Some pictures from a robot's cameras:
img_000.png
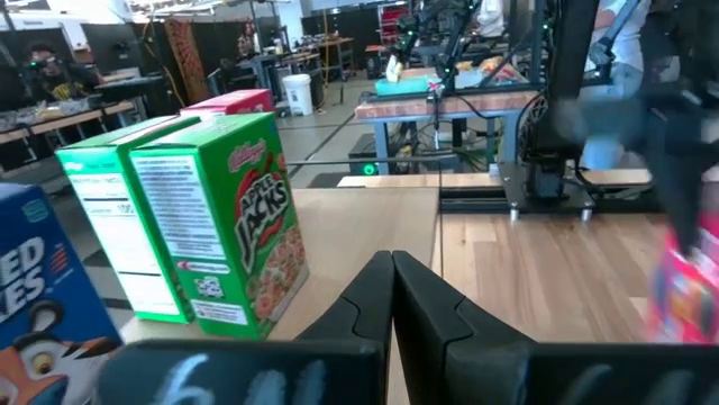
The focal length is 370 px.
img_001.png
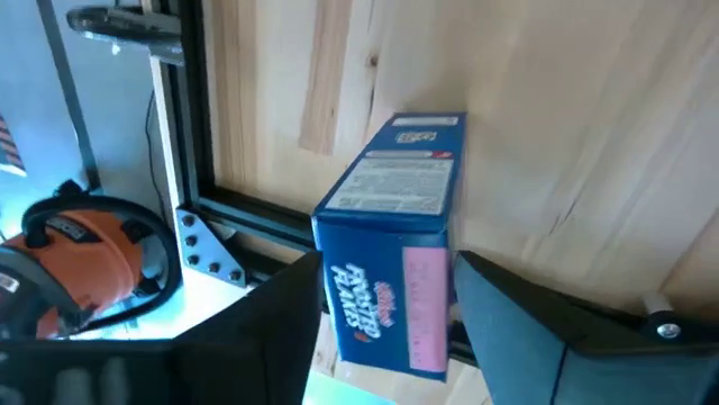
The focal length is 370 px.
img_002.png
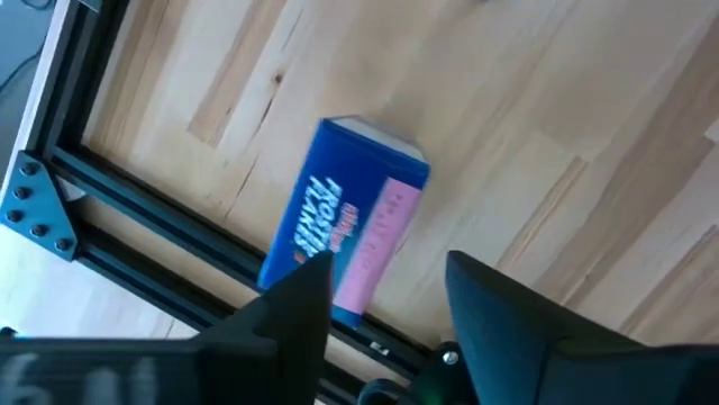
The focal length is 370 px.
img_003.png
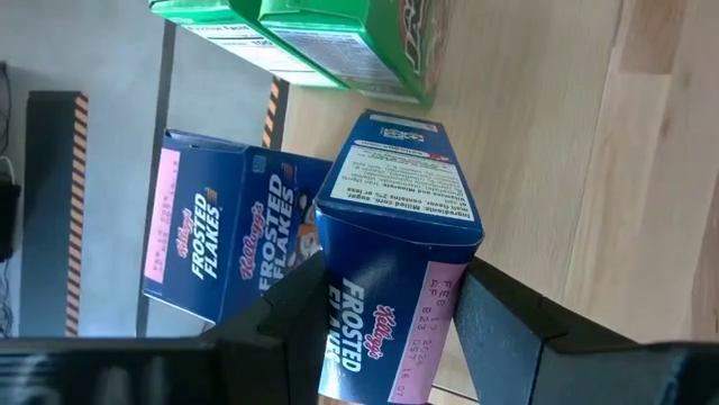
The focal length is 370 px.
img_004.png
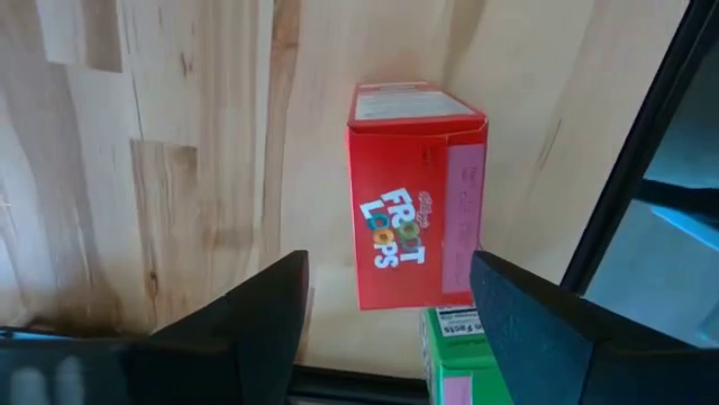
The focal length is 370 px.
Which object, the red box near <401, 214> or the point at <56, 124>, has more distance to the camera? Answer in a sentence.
Of the red box near <401, 214> and the point at <56, 124>, the camera is farther from the point at <56, 124>.
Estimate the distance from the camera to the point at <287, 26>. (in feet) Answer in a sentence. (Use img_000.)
Measured from the camera, the point at <287, 26> is 16.2 ft away.
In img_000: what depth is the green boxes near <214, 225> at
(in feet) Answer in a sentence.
The camera sees the green boxes near <214, 225> at a depth of 0.6 ft.
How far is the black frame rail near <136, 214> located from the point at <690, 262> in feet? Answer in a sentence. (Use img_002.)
The distance from the black frame rail near <136, 214> to the point at <690, 262> is 1.3 ft.
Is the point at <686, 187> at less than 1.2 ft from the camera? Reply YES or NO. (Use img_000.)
YES
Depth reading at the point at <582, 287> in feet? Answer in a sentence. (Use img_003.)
In camera coordinates, the point at <582, 287> has a depth of 1.1 ft.
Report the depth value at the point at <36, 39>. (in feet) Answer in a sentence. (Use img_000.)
The point at <36, 39> appears at a camera distance of 10.5 ft.
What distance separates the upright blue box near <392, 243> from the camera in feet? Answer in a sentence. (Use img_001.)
From the lens, the upright blue box near <392, 243> is about 0.4 ft away.
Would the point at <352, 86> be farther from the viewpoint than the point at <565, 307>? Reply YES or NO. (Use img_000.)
YES
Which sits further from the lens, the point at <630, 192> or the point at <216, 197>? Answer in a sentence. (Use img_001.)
Of the point at <216, 197> and the point at <630, 192>, the one with the larger depth is the point at <216, 197>.
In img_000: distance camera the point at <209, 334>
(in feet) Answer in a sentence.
Judging by eye, the point at <209, 334> is 0.7 ft from the camera.
